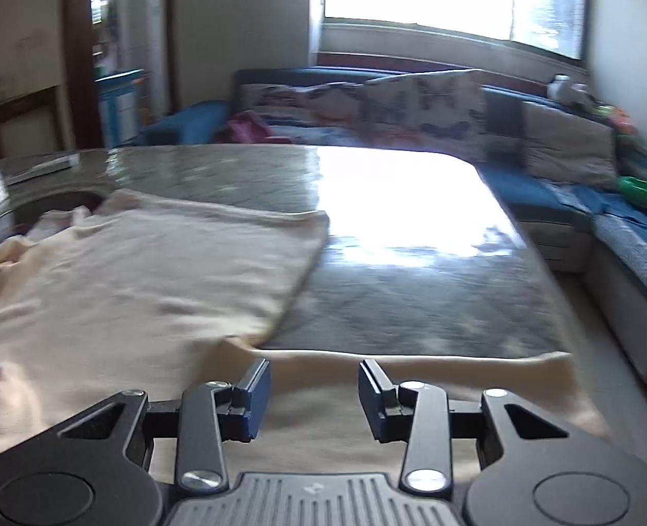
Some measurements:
| closer to camera (the point at 425,410 vs the point at 592,35) | the point at 425,410 |
| measured distance the point at 105,66 to the point at 425,410 | 4.16 m |
| distance from camera to the point at 121,108 | 2.91 m |
| depth at the point at 311,2 | 1.72 m |
| direct distance the point at 311,2–the point at 107,352 | 2.10 m |
| sensor-to-point at 105,66 distance | 3.01 m |
